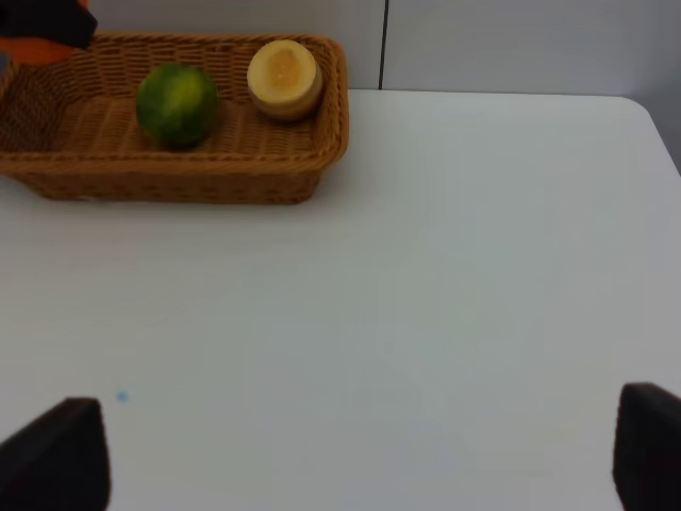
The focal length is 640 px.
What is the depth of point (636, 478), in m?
0.111
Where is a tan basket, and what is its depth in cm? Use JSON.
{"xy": [75, 144], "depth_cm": 57.9}
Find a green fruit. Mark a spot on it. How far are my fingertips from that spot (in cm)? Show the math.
Where the fingertips would meet: pixel (363, 424), depth ≈ 12.0 cm
Green fruit: pixel (178, 95), depth ≈ 53.7 cm
Ahead = object depth - fingertip depth = 53.7 - 12.0 = 41.7 cm
Right of the fingertips ≈ -13.8 cm
Down from the fingertips ≈ -16.8 cm
Distance = sqrt(ahead^2 + right^2 + down^2) = sqrt(41.7^2 + (-13.8)^2 + (-16.8)^2) = 47.0 cm
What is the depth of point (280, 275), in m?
0.484
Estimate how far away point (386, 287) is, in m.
0.476
